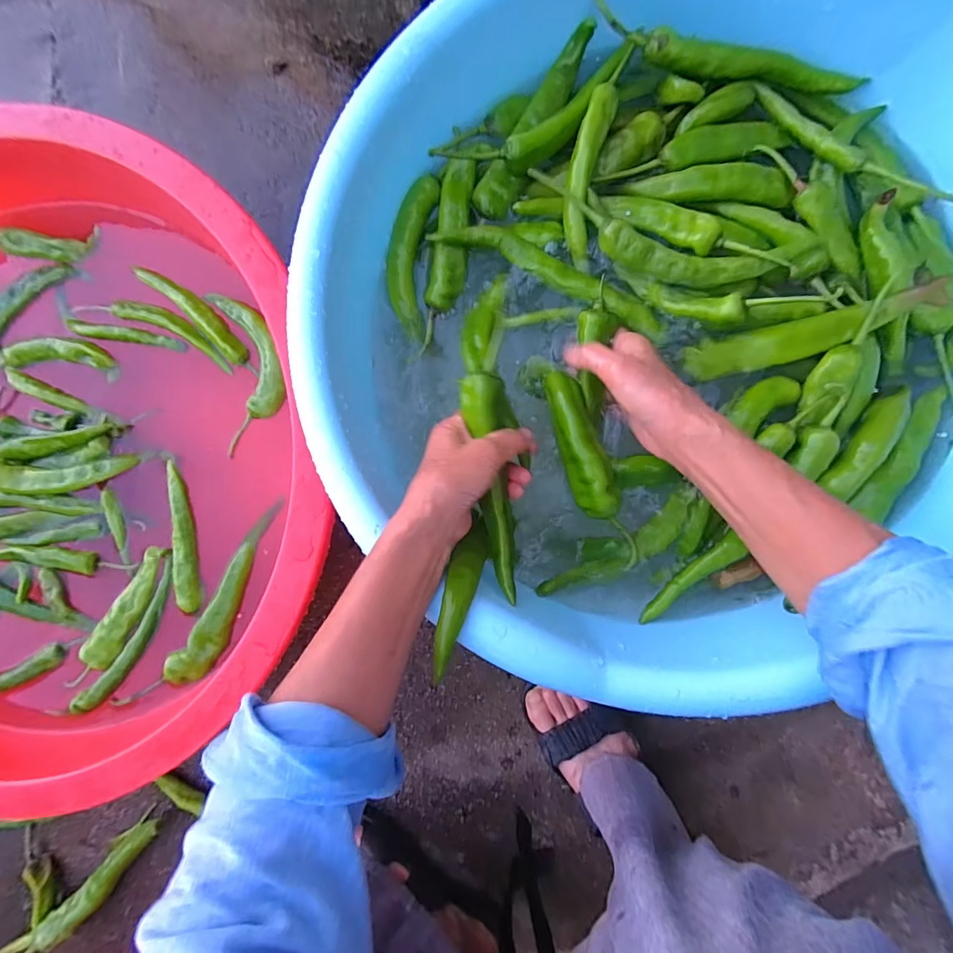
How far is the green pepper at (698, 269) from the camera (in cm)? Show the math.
Opposite edges: (598, 234), (774, 269)
True span ≈ 14.6 cm
Span in pixels = √((774 − 598)² + (269 − 234)²) = 179 px
Focal length ≈ 450 px
Distance from the camera = focal length × true span ÷ span in pixels = 450 × 14.6 ÷ 179 = 36.7 cm
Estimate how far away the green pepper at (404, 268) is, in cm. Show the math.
Opposite edges: (430, 173), (413, 340)
True span ≈ 15.1 cm
Span in pixels = √((430 − 413)² + (340 − 173)²) = 168 px
Distance from the camera = focal length × true span ÷ span in pixels = 450 × 15.1 ÷ 168 = 40.4 cm
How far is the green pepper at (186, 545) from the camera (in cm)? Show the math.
Opposite edges: (174, 460), (189, 615)
True span ≈ 17.1 cm
Span in pixels = √((189 − 174)² + (615 − 460)²) = 156 px
Distance from the camera = focal length × true span ÷ span in pixels = 450 × 17.1 ÷ 156 = 49.3 cm
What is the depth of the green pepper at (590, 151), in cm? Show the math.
Opposite edges: (624, 44), (579, 270)
True span ≈ 19.0 cm
Span in pixels = √((624 − 579)² + (270 − 44)²) = 230 px
Distance from the camera = focal length × true span ÷ span in pixels = 450 × 19.0 ÷ 230 = 37.2 cm
